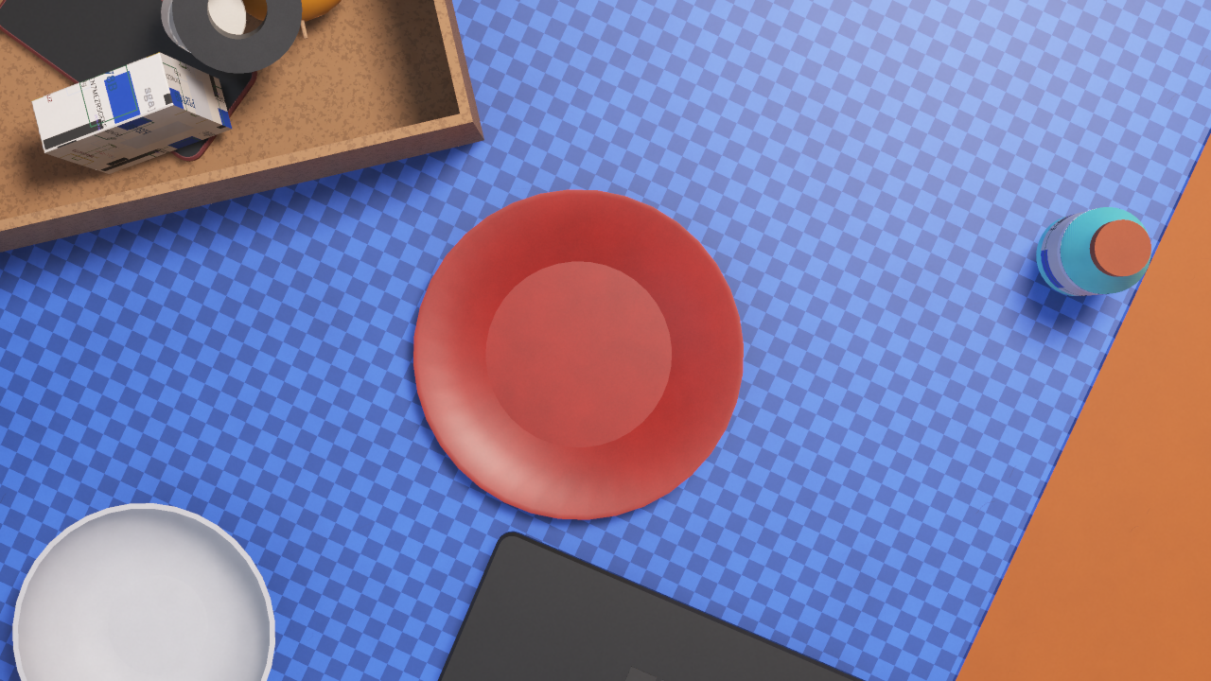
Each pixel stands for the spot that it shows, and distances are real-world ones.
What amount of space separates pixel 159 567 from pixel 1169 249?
1084 millimetres

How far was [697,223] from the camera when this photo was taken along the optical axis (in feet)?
4.49

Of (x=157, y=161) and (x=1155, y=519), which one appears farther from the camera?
(x=1155, y=519)

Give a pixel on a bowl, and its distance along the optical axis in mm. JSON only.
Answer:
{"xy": [144, 602], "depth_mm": 1366}

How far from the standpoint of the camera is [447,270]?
1354 millimetres

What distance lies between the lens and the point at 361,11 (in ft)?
4.48

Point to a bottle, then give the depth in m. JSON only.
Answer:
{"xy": [1094, 253], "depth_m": 1.250}

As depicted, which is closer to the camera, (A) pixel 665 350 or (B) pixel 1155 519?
(A) pixel 665 350

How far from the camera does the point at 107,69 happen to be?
4.456 ft

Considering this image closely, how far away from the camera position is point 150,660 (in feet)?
4.48

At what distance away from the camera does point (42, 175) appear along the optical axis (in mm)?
1367

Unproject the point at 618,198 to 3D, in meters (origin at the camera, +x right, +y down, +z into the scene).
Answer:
(0.007, -0.082, 1.353)

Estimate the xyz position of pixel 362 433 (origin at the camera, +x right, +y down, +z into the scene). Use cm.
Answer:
(-14.1, 5.4, 137.0)

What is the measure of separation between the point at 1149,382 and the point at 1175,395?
0.03m

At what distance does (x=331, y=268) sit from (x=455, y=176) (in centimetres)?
8.9

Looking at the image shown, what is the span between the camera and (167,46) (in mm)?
1358

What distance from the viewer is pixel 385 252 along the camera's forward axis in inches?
53.93

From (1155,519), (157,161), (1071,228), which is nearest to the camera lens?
(1071,228)

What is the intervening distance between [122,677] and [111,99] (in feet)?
1.10
